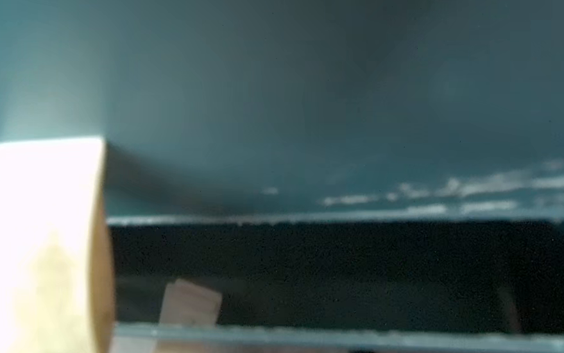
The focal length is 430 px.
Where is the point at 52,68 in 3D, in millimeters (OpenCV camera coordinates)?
(-24, -10, 40)

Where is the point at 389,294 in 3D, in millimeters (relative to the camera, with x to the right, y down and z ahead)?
(31, 33, 148)

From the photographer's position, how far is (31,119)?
0.047m

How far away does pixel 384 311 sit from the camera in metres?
0.146

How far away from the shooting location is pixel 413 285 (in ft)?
0.487

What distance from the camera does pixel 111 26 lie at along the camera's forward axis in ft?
0.121

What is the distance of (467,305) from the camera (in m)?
0.147

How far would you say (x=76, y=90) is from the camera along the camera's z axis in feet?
0.141

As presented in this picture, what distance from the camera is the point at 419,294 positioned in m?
0.148

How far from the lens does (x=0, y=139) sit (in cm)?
5.0

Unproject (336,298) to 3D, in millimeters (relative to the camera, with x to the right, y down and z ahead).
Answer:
(16, 35, 148)

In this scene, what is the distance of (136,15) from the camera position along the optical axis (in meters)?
0.036
